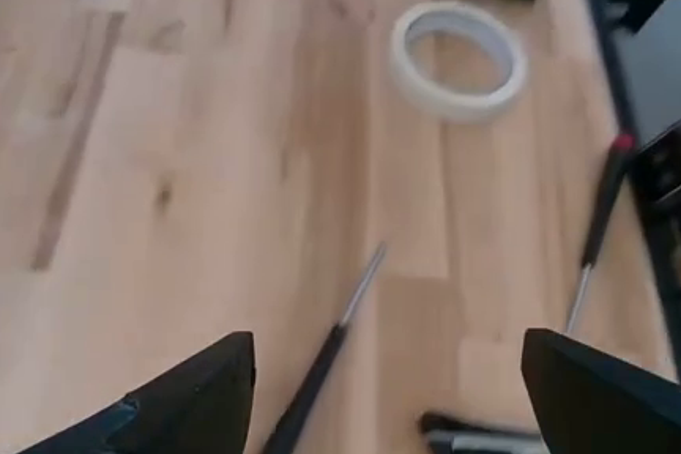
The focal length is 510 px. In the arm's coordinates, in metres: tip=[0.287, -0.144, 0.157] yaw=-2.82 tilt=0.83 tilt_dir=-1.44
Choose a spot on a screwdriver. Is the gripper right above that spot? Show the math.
Screwdriver: at (306, 405)
Going straight down, the gripper lands at: (299, 450)
Offset right in the picture ~ 0.003 m
Offset up in the picture ~ 0.020 m
Picture right, in the arm's axes = (cos(yaw), sin(yaw)) = (cos(-2.82), sin(-2.82)) = (-0.949, -0.316)
Picture up, in the arm's axes = (-sin(yaw), cos(yaw)) = (0.316, -0.949)
Move = offset right * picture right + offset up * picture up = 0.003 * (-0.949, -0.316) + 0.020 * (0.316, -0.949) = (0.003, -0.020) m
New position = tip + move = (0.287, -0.144) + (0.003, -0.020) = (0.290, -0.164) m
Distance to move = sqrt(0.003**2 + (-0.020)**2) = 0.02022 m
Lined up (within 0.02 m)? 0.02022 >= 0.02, so no
